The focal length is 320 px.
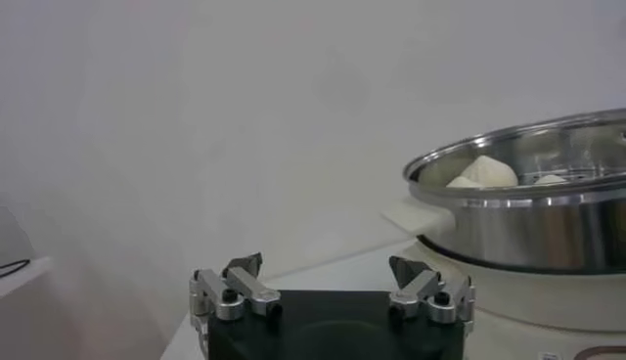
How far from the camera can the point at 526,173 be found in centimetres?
45.9

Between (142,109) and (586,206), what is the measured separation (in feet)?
2.263

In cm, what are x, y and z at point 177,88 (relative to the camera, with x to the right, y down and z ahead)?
(-26.9, -18.3, 62.2)

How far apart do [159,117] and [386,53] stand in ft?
1.518

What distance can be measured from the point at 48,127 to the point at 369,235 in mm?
689

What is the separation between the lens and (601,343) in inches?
10.14

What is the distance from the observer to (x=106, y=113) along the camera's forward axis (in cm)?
62.9

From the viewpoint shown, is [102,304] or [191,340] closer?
[191,340]

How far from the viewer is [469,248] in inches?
11.70

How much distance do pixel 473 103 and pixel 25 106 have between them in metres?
0.887

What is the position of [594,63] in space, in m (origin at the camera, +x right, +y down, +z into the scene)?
(0.550, -0.236, 0.629)

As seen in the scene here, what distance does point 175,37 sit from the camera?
0.601 meters

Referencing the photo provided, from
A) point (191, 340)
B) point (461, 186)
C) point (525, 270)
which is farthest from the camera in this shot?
point (191, 340)

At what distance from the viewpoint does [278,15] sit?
597 millimetres

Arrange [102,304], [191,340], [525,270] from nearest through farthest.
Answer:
[525,270], [191,340], [102,304]

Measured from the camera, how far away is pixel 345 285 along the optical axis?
1.999 ft

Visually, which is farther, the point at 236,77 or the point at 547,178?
the point at 236,77

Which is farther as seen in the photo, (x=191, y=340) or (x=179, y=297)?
(x=179, y=297)

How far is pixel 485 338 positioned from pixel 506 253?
0.345ft

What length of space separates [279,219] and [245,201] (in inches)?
3.15

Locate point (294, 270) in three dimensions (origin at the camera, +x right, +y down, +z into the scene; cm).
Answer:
(-4.6, 19.3, 71.0)

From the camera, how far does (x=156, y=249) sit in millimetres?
693

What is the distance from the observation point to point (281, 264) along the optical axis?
0.706 metres
